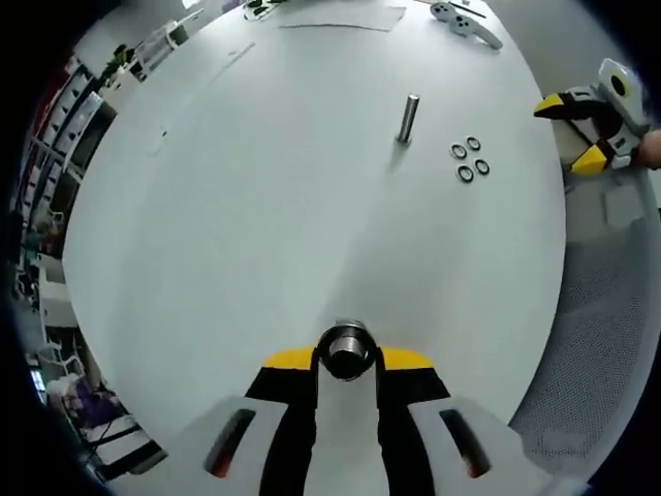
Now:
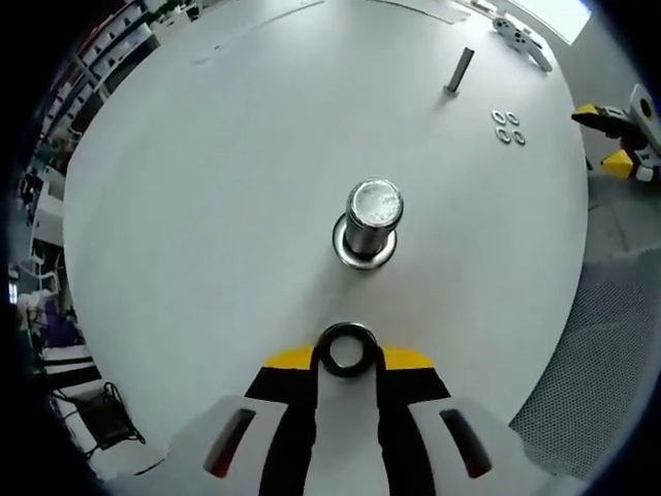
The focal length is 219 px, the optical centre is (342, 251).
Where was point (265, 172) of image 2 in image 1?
[256, 292]
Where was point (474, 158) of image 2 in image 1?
[436, 220]
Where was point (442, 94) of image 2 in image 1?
[395, 147]
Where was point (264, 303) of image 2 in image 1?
hidden
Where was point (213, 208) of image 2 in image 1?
[226, 328]
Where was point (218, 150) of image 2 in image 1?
[208, 273]
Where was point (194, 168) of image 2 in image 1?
[194, 292]
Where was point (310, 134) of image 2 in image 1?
[281, 247]
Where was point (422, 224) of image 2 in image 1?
[395, 308]
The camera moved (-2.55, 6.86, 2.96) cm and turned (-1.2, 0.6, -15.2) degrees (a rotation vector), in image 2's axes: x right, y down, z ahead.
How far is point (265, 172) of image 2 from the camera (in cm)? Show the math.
In image 1: (256, 292)
Lens distortion: too large to triangulate
Depth ≈ 14.6 cm
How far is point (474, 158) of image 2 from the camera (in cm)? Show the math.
In image 1: (436, 220)
Lens distortion: too large to triangulate
Depth ≈ 14.6 cm
